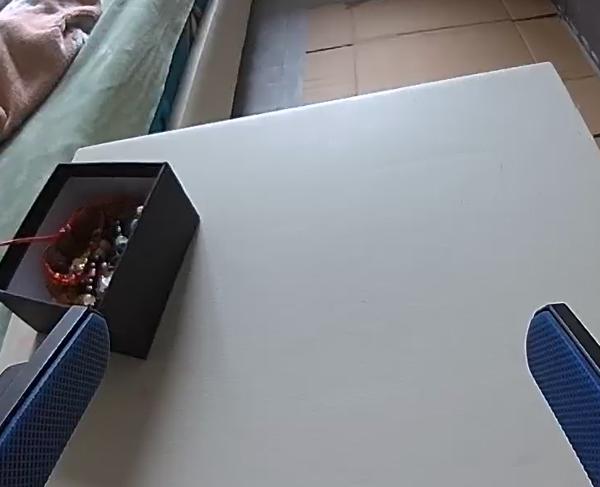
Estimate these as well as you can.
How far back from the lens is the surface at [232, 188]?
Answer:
371 millimetres
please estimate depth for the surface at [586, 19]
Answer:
919 millimetres
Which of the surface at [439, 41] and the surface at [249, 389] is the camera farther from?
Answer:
the surface at [439, 41]
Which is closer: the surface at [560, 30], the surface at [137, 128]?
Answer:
the surface at [137, 128]
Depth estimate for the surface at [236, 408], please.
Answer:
271 millimetres
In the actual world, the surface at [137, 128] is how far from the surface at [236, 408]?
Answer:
431 millimetres
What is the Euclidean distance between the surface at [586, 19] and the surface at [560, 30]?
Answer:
110 millimetres
